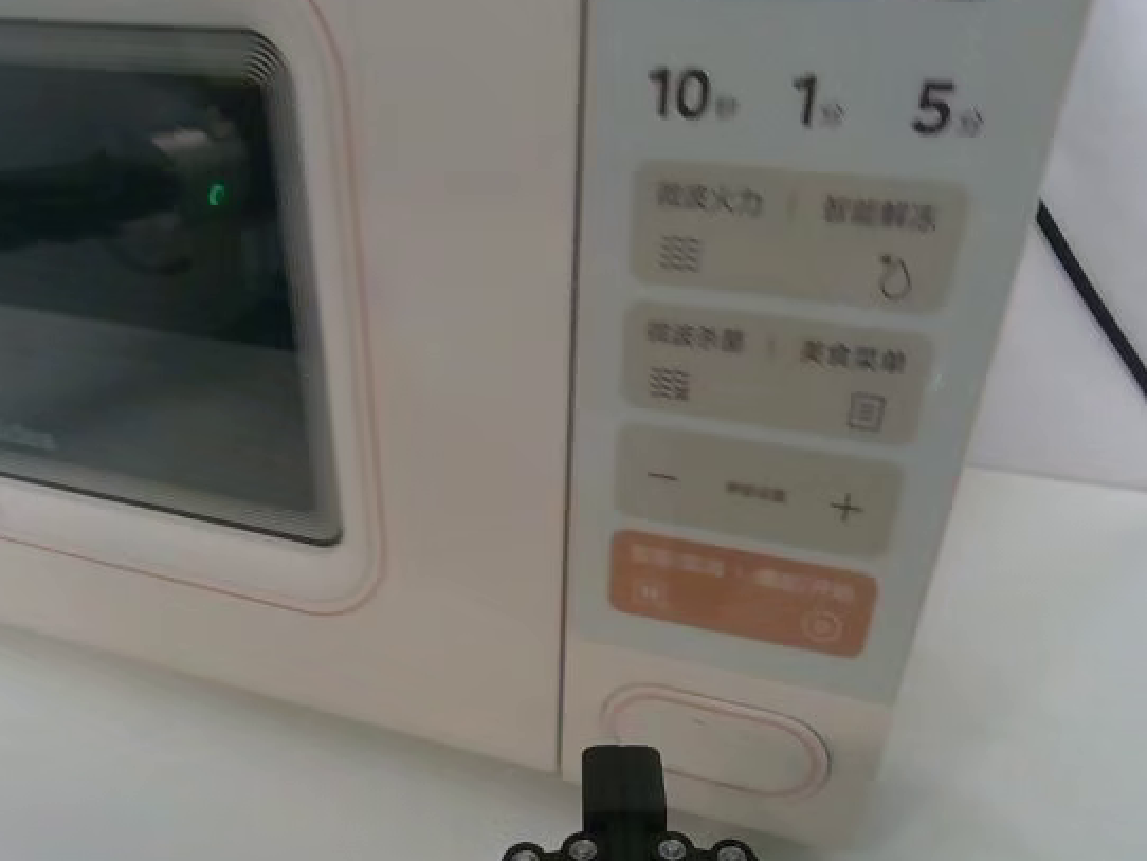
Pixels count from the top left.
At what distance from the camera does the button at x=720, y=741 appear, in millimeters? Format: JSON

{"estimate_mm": 210}

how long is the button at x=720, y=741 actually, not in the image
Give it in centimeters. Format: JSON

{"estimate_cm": 5.6}

